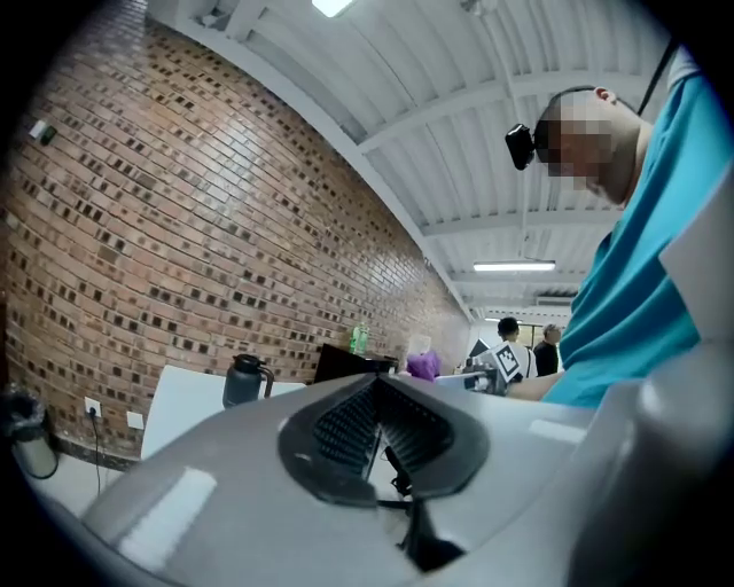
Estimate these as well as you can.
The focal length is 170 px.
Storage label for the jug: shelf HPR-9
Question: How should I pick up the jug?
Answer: By its handle, keeping it upright.

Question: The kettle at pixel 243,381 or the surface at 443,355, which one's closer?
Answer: the kettle at pixel 243,381

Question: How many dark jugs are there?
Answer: One

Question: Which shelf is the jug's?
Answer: Shelf HPR-9

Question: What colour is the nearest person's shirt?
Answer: The shirt is bright blue.

